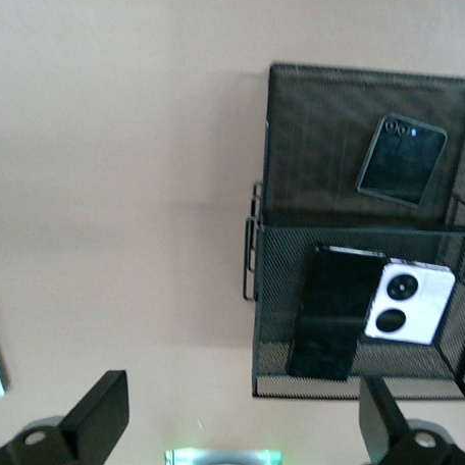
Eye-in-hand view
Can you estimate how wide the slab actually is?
approx. 7.0 cm
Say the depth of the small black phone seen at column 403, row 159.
approx. 42.3 cm
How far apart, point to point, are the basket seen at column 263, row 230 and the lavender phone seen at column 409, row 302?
approx. 17.0 cm
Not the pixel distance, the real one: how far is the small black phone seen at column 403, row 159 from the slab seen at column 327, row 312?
approx. 18.2 cm
